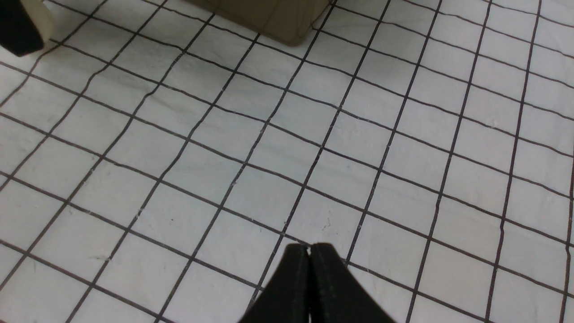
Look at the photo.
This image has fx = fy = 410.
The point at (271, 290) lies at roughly 3.5 inches from the camera.
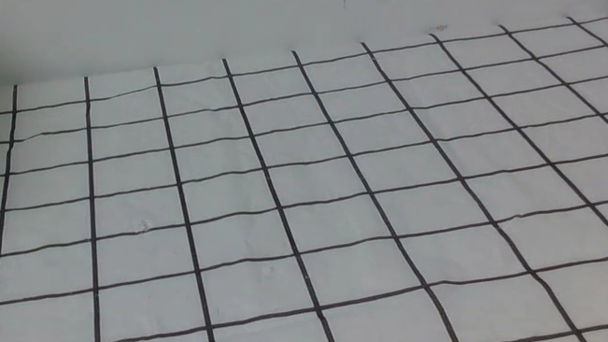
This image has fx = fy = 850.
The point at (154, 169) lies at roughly 18.6 inches from the camera.
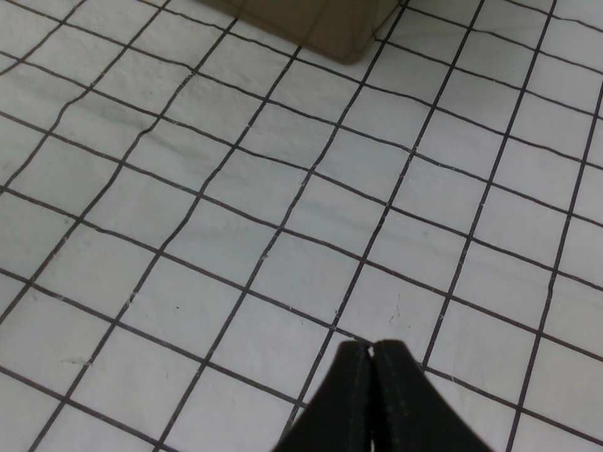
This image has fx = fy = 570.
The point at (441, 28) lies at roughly 15.3 inches from the camera.
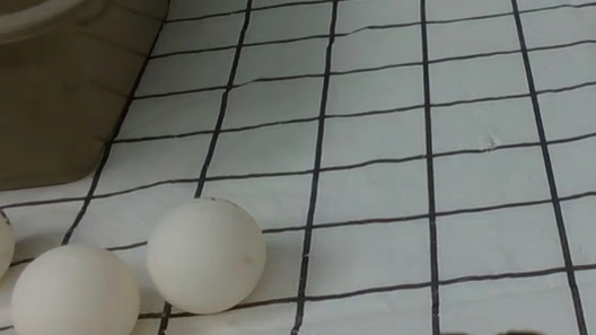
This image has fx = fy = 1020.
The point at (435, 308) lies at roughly 13.8 inches from the camera.
